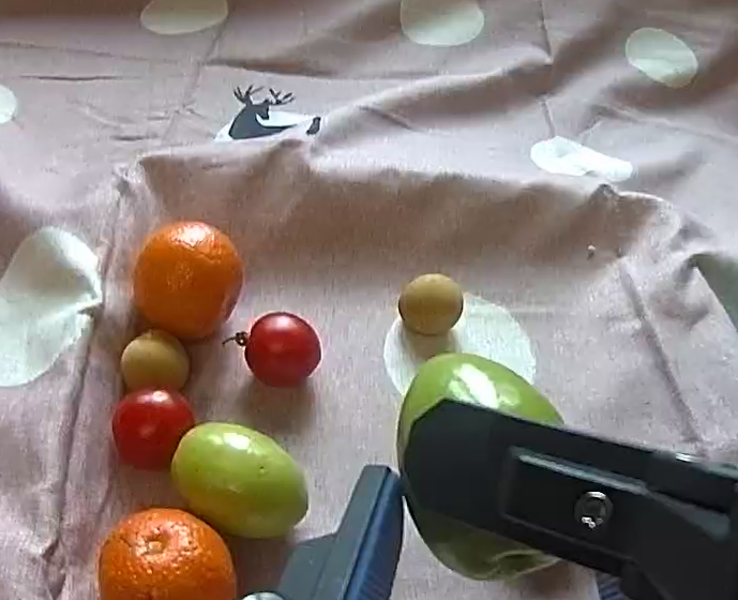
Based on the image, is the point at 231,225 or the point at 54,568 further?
the point at 231,225

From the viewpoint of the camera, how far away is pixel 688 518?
0.055 metres

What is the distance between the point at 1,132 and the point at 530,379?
12.48 inches

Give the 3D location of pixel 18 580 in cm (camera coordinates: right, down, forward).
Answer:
(-10.5, 7.6, 15.7)

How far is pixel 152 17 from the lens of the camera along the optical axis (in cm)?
44.7

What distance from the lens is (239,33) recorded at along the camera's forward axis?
44.3 cm

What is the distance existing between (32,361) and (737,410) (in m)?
0.282

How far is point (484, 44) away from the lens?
458mm

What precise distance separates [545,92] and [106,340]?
0.351 m

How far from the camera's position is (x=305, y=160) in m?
0.308

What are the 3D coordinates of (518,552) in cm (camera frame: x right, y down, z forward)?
(2.4, 4.2, 10.3)

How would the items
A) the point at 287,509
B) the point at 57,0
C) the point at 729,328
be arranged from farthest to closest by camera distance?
the point at 57,0 → the point at 729,328 → the point at 287,509

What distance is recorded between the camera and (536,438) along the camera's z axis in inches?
3.46

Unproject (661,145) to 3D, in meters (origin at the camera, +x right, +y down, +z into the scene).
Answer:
(0.212, -0.117, 0.442)

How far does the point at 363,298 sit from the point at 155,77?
8.68 inches

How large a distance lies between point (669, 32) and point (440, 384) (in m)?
0.524

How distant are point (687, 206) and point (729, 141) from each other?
0.137 m

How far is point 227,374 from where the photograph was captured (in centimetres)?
25.9

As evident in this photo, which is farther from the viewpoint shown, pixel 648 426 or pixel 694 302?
pixel 694 302

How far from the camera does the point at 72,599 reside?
0.169 m

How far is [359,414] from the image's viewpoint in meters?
0.257

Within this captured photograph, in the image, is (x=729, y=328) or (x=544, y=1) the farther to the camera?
(x=544, y=1)

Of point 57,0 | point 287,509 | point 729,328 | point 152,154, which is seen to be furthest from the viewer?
point 57,0
